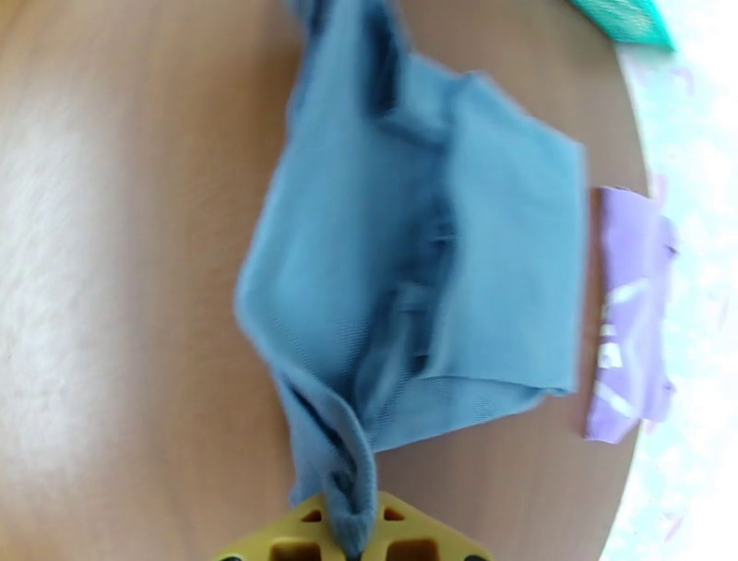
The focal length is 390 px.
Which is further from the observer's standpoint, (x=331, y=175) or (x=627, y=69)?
(x=627, y=69)

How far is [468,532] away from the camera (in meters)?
0.263

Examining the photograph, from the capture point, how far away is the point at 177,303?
15.9 centimetres

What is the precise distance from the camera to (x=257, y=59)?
161 millimetres

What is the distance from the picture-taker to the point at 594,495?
0.373 metres

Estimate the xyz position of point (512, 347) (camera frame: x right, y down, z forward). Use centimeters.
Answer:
(9.8, 2.7, 23.5)

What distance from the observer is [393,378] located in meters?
0.202

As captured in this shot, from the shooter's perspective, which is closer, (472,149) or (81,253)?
(81,253)

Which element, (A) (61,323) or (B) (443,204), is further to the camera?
(B) (443,204)

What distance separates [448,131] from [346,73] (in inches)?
2.69

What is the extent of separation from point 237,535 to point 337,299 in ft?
0.472

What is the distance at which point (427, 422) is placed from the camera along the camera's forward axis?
0.719 feet

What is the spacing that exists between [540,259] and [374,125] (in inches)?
5.56

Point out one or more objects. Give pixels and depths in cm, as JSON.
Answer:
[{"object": "fabric", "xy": [415, 278], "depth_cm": 21.1}]

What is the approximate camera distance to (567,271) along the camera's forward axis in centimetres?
25.7

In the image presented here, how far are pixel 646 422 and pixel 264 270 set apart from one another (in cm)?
56.1

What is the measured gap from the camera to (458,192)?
0.208 metres

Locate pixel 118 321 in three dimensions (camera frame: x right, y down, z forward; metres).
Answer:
(-0.107, 0.007, 0.148)
